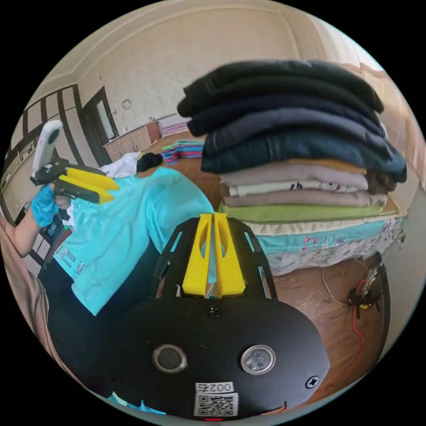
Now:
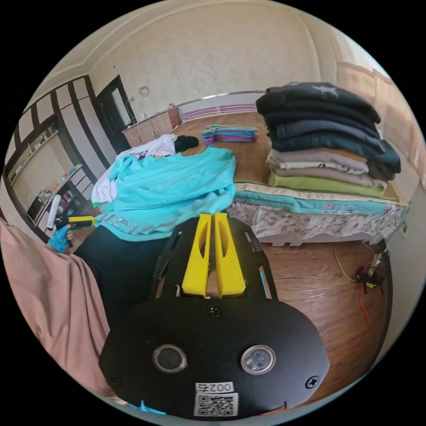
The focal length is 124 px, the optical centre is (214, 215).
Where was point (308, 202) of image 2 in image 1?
[276, 239]
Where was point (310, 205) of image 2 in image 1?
[280, 242]
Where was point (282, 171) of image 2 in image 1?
[233, 200]
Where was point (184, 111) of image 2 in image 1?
[164, 125]
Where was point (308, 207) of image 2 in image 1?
[277, 244]
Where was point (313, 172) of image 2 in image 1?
[282, 197]
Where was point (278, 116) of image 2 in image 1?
[206, 117]
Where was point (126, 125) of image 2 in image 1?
[108, 139]
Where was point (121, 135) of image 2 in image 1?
[103, 149]
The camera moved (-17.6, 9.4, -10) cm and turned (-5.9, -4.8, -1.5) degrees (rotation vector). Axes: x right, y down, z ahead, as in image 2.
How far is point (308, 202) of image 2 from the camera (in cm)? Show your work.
Match in image 1: (276, 239)
Lens distortion: too large to triangulate
Depth ≈ 42.0 cm
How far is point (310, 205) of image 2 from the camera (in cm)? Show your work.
Match in image 1: (280, 242)
Lens distortion: too large to triangulate
Depth ≈ 42.2 cm
